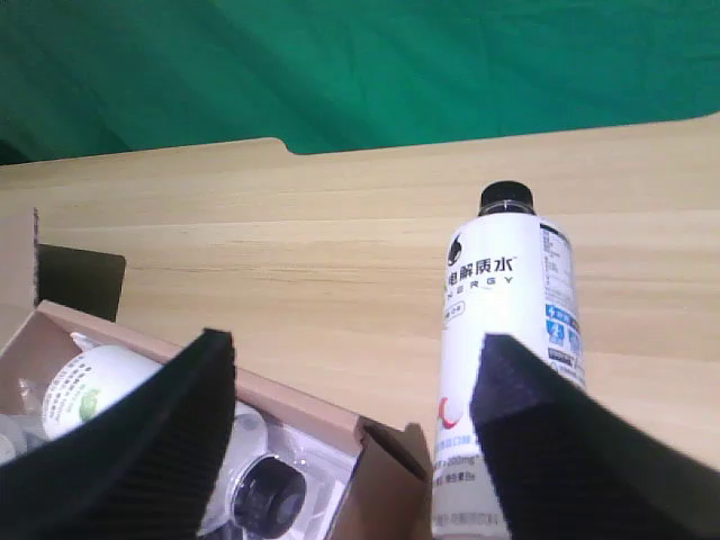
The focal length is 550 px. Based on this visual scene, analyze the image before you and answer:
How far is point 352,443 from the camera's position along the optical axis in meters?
0.231

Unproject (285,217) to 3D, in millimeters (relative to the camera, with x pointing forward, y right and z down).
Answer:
(437, -57, -25)

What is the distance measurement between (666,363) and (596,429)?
0.216m

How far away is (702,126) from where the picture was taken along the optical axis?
0.333 m

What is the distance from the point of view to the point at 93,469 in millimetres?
67

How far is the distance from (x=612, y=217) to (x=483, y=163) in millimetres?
97

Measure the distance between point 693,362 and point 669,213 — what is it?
0.294 ft

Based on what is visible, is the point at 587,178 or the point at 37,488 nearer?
the point at 37,488

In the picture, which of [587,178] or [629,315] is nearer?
[629,315]

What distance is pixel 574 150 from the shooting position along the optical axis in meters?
0.361

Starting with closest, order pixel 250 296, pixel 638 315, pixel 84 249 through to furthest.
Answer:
1. pixel 638 315
2. pixel 250 296
3. pixel 84 249

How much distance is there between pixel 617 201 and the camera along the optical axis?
0.326 metres

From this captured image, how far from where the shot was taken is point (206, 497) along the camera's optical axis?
10.4cm

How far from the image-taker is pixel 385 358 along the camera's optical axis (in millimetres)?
328

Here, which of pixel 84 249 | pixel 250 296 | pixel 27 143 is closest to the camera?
pixel 250 296

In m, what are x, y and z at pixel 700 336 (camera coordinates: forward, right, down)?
(0.266, 0.163, 0.042)

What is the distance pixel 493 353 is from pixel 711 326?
211 millimetres

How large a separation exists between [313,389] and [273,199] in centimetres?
17.9

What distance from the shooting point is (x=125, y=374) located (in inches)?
11.12

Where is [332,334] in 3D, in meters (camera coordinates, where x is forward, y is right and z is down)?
(0.353, -0.016, 0.055)

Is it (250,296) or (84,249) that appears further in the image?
(84,249)

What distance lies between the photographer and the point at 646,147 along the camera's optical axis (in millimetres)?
340

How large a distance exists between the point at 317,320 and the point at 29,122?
1.022 m
